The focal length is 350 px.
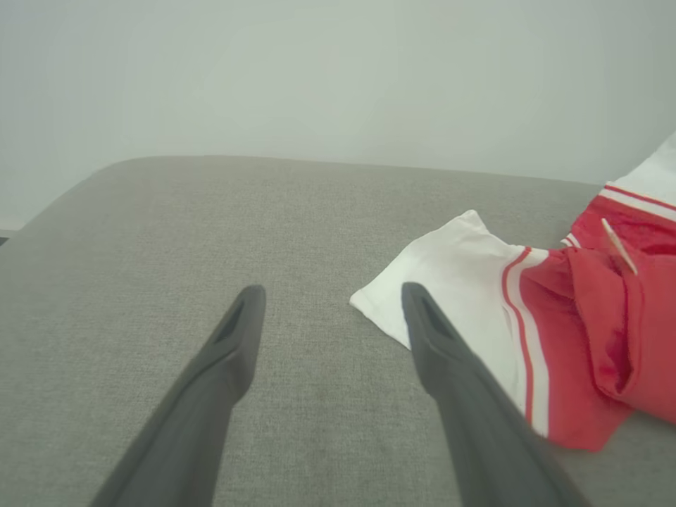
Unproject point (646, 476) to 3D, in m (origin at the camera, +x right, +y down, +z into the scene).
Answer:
(0.167, 0.121, 0.173)

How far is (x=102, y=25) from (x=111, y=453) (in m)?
0.64

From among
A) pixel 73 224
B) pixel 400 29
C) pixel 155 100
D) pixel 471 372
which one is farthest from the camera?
pixel 155 100

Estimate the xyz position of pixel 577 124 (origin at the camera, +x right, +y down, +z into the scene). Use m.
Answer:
(0.412, -0.222, 0.597)

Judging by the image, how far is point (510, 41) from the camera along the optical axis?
0.53 metres

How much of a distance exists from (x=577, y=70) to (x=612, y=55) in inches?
2.14

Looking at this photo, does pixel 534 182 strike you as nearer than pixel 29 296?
No

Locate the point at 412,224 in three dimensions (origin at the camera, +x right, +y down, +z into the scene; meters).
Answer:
(0.070, -0.027, 0.332)

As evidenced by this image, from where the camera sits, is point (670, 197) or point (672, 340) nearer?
point (672, 340)

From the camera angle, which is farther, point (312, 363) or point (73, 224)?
point (73, 224)

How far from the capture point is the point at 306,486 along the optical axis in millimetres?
160

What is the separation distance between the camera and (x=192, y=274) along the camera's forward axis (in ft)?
0.84

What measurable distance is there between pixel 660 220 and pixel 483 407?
0.31 metres

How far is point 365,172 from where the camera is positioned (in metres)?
0.43

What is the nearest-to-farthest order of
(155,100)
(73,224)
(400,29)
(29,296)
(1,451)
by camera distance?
(1,451)
(29,296)
(73,224)
(400,29)
(155,100)

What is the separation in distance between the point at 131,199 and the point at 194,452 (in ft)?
1.14

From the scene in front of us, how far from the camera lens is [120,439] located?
16.8 centimetres

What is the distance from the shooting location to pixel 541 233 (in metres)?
0.34

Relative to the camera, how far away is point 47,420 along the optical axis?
17.3 cm

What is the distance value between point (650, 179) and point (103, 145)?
0.81 m

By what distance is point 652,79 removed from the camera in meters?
0.55

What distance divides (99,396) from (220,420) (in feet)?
0.53

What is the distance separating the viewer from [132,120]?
624mm
